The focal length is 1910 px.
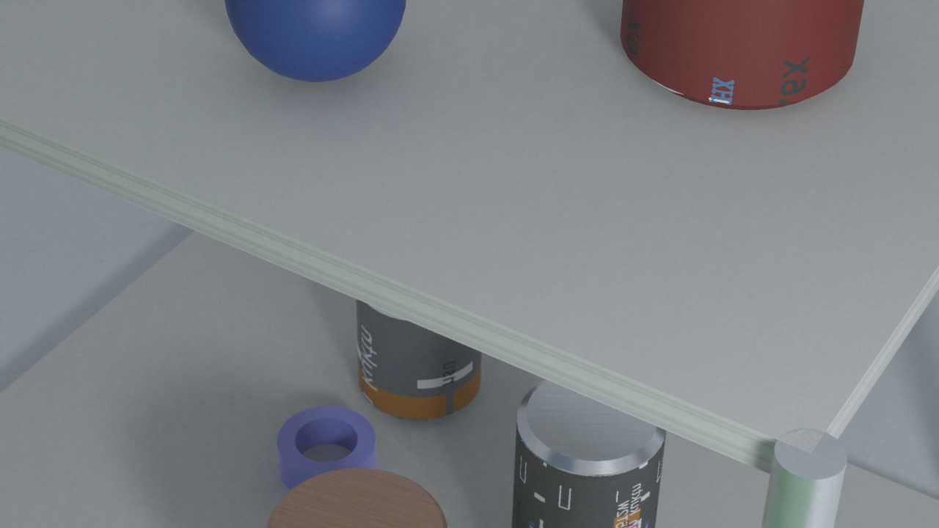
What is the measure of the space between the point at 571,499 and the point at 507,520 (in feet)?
0.435

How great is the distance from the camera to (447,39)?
2.421 ft

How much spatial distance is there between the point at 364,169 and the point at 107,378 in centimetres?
40.6

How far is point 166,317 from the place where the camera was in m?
1.073

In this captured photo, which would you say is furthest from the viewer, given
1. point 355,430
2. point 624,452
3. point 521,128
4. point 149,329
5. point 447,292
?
point 149,329

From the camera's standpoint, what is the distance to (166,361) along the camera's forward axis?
104.4 cm

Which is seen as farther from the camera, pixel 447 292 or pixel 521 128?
pixel 521 128

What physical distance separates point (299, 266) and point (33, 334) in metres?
0.476

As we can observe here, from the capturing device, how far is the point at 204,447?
994 mm

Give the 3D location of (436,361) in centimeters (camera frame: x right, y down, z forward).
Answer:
(-1.7, 5.0, 98.1)

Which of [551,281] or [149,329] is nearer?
[551,281]

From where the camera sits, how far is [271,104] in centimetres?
70.2

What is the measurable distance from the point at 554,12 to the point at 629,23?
5.0 cm

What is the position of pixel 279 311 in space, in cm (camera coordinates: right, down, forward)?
(-10.7, 2.7, 107.9)

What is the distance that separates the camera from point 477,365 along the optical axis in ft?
3.313

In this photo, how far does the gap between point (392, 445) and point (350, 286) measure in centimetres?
36.9

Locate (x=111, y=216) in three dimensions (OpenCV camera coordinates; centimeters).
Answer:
(-21.8, -2.9, 116.7)

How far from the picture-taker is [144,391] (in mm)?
1025

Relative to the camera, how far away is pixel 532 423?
83.7 cm

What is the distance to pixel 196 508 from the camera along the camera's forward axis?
96.0cm

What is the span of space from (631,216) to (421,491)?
0.733 ft

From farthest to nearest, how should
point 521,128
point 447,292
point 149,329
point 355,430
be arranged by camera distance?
point 149,329, point 355,430, point 521,128, point 447,292
